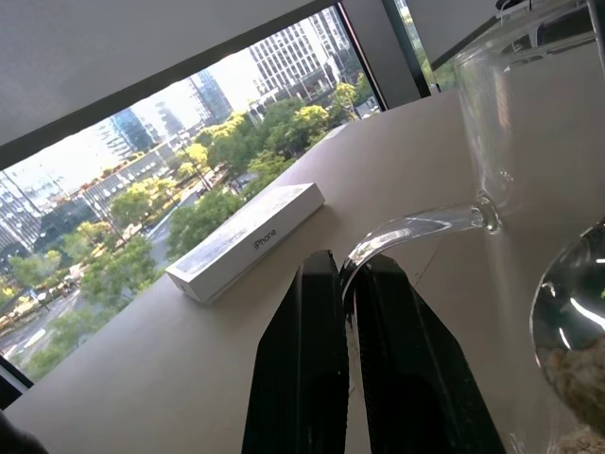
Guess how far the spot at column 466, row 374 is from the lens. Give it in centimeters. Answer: approximately 6.3 centimeters
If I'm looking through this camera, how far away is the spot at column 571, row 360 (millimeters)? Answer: approximately 115 millimeters
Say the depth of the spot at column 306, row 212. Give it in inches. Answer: approximately 18.1 inches
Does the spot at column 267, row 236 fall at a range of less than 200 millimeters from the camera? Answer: no
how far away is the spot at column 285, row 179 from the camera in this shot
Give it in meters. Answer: approximately 0.701 meters
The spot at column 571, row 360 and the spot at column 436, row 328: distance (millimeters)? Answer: approximately 77 millimeters
